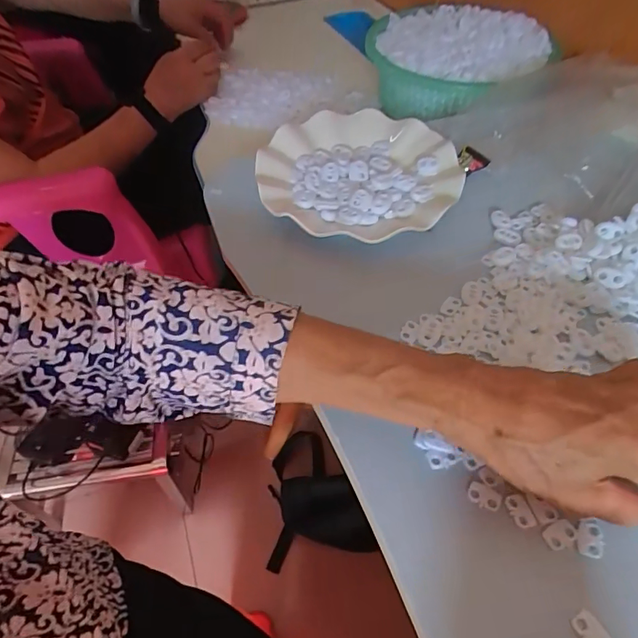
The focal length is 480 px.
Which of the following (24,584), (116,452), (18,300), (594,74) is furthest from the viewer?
(116,452)

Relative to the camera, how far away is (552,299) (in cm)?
35.8

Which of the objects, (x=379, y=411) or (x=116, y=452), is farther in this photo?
(x=116, y=452)

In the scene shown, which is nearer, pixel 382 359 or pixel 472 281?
pixel 382 359

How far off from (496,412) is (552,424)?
0.082ft

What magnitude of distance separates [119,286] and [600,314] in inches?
13.08

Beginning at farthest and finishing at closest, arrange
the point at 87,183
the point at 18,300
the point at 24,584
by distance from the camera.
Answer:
1. the point at 87,183
2. the point at 24,584
3. the point at 18,300

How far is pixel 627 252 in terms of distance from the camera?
0.370m

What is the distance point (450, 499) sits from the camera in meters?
0.276

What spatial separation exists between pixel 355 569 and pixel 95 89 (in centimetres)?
106.2

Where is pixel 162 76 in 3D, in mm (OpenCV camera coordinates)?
(-233, -361, 712)

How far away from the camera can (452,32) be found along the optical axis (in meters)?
0.589

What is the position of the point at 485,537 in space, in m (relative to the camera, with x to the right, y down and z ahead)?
(0.091, 0.120, 0.262)

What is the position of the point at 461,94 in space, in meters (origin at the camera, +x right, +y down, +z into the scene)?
(0.163, -0.257, 0.548)

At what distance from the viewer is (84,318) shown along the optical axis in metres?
0.247

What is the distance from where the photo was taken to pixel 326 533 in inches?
35.62

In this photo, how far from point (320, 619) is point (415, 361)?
819mm

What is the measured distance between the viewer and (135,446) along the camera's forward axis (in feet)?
2.748

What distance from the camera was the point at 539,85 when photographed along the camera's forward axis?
507mm

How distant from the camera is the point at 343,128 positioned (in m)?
0.482

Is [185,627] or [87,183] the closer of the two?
[185,627]

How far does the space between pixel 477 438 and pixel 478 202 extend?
0.847 feet

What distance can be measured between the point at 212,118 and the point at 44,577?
24.44 inches
